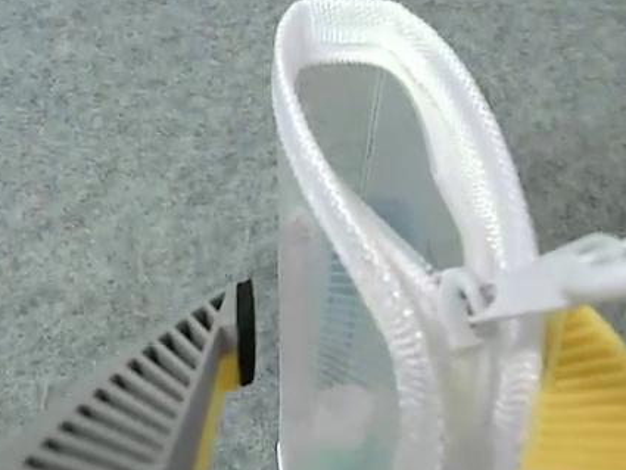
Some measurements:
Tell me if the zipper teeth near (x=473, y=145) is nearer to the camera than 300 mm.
yes

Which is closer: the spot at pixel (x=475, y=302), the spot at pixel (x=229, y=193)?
The spot at pixel (x=475, y=302) is closer.

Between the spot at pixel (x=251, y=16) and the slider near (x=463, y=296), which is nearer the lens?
The closer one is the slider near (x=463, y=296).

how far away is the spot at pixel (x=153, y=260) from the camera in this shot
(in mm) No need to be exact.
341 mm, roughly.

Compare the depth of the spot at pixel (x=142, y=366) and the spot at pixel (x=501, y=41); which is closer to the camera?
The spot at pixel (x=142, y=366) is closest.

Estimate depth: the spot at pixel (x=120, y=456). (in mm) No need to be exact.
That's 87 mm.

